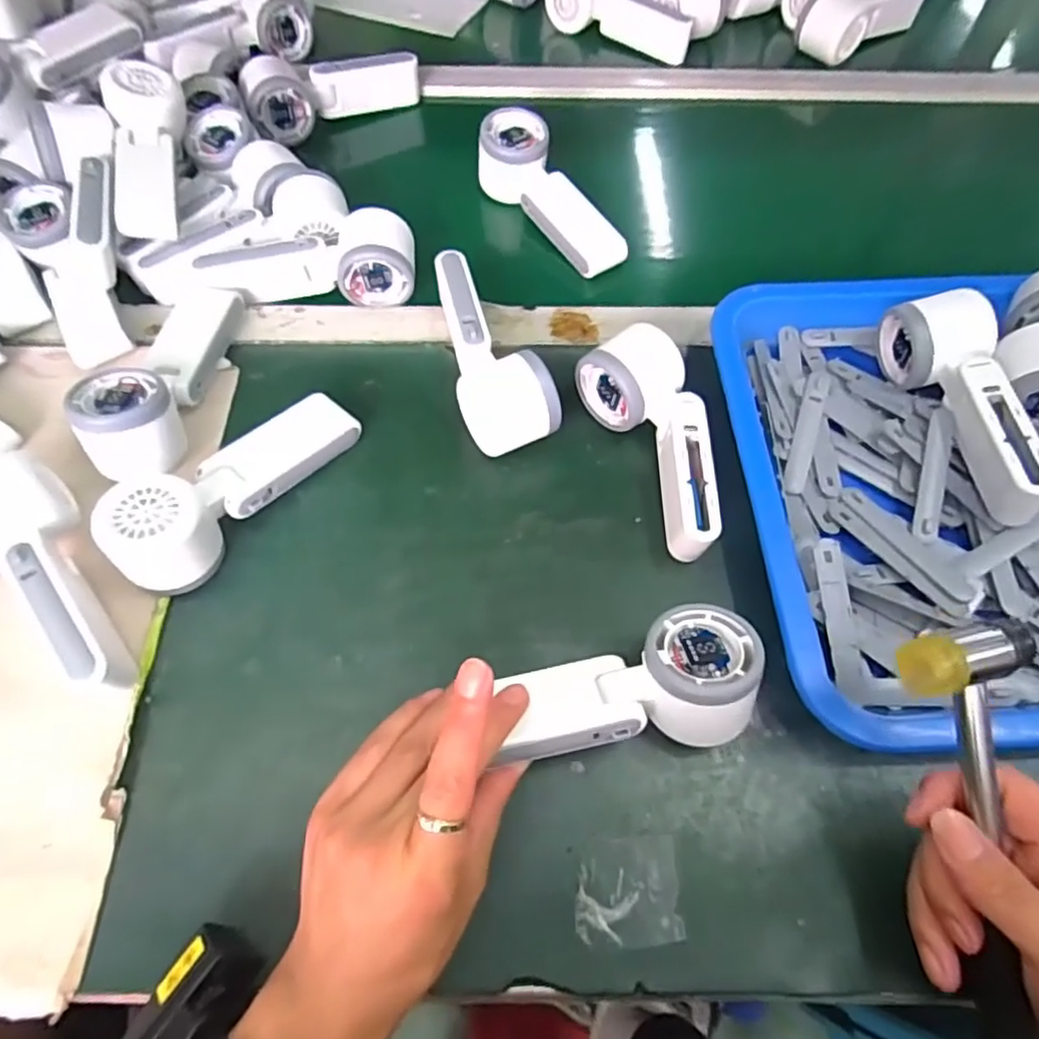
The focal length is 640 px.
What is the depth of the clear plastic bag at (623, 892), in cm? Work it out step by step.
Endpoints: (630, 836), (630, 949)
Real size ≈ 5.6 cm
Apparent size = 949 - 836 = 113 px
Distance = focal length · real size / apparent size = 640 · 5.6 / 113 = 31.7 cm
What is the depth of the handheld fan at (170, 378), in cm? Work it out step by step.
Endpoints: (75, 437), (244, 299)
Real size ≈ 14.9 cm
Apparent size = √((244 - 75)² + (437 - 299)²) = 218 px
Distance = focal length · real size / apparent size = 640 · 14.9 / 218 = 43.7 cm
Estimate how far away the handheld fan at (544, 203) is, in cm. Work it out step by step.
Endpoints: (486, 114), (597, 276)
Real size ≈ 16.3 cm
Apparent size = √((597 - 486)² + (276 - 114)²) = 196 px
Distance = focal length · real size / apparent size = 640 · 16.3 / 196 = 53.2 cm
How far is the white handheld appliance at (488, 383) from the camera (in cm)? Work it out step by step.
Endpoints: (446, 251), (527, 445)
Real size ≈ 14.9 cm
Apparent size = √((527 - 446)² + (445 - 251)²) = 210 px
Distance = focal length · real size / apparent size = 640 · 14.9 / 210 = 45.4 cm
